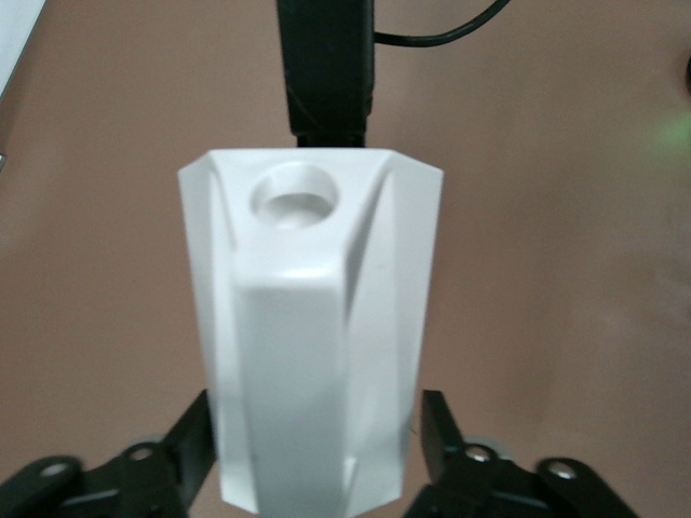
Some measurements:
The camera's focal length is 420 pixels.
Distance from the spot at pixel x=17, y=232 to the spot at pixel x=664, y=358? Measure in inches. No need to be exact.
approx. 36 in
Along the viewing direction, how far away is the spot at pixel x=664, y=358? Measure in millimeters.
approx. 598 mm
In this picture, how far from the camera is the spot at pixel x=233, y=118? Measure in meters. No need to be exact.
approx. 0.59 m
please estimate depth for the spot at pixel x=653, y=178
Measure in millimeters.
approx. 624 mm
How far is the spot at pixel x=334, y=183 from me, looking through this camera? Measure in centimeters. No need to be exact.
approx. 10 cm
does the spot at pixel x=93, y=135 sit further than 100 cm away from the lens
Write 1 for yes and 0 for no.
0
